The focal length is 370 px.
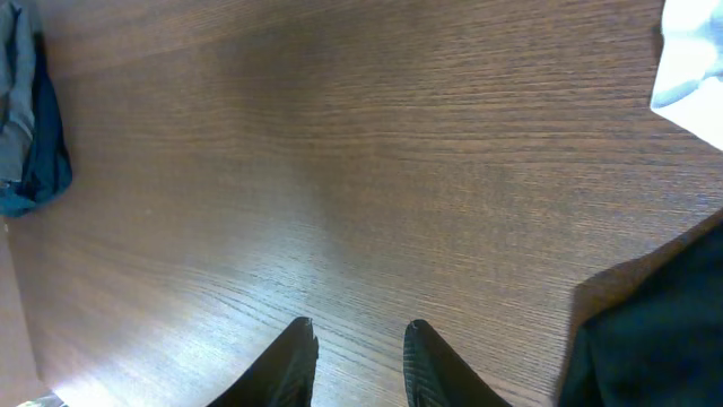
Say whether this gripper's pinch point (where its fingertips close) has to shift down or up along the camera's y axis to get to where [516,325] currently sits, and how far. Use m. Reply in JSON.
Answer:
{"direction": "down", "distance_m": 0.042}

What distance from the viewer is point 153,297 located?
0.48m

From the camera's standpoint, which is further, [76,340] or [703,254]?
[76,340]

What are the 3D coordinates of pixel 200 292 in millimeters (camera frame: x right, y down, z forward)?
(-180, 103, 417)

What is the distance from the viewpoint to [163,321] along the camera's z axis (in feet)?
1.57

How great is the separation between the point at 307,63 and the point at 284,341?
0.25m

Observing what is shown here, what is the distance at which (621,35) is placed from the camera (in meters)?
0.18

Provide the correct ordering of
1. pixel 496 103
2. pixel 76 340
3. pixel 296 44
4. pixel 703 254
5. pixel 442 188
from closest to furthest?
pixel 703 254 → pixel 496 103 → pixel 442 188 → pixel 296 44 → pixel 76 340

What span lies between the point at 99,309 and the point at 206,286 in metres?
0.32

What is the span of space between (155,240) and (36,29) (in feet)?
1.29

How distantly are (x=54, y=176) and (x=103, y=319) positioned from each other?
0.24m

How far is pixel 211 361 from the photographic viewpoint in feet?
1.41

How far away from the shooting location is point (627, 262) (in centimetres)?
19.0

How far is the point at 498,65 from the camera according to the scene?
0.21 meters

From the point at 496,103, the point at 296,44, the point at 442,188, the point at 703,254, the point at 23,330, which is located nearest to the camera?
the point at 703,254

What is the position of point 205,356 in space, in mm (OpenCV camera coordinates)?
(-183, 185, 436)

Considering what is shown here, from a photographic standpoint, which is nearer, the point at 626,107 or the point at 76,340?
the point at 626,107

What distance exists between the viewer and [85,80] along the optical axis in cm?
48.9

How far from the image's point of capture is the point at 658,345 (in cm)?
17.6

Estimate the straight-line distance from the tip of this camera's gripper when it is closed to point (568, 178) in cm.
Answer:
16.2

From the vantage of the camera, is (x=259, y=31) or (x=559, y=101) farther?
(x=259, y=31)

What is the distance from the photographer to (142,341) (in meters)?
0.52

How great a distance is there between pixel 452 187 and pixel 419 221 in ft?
0.11

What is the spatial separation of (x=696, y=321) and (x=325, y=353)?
0.831 ft

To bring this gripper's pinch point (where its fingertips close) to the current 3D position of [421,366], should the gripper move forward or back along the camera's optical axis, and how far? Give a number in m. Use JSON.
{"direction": "back", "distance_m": 0.020}

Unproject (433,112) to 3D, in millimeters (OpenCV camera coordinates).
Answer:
(48, -57, 234)

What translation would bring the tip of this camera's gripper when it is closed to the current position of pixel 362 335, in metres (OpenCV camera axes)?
(0.003, 0.073, 0.202)
